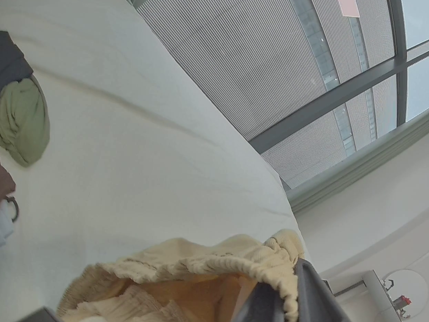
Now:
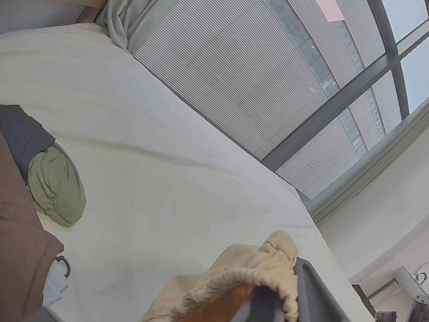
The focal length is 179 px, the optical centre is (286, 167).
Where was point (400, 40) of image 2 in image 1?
[411, 48]
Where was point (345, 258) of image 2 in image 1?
[317, 253]
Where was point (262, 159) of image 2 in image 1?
[250, 139]
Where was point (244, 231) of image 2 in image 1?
[217, 207]
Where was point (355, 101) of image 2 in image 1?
[353, 99]
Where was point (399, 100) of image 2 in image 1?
[398, 107]
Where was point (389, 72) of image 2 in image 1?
[393, 76]
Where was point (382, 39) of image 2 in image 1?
[394, 43]
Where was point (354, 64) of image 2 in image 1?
[360, 65]
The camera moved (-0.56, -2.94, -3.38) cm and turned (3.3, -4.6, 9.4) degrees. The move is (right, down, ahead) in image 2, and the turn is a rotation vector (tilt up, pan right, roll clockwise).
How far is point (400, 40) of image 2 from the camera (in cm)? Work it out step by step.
Match in image 1: (411, 48)
Lens distortion: too large to triangulate
Estimated depth ≈ 139.8 cm
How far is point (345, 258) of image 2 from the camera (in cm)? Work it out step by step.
Match in image 1: (317, 253)
Lens distortion: too large to triangulate
Estimated depth ≈ 183.3 cm
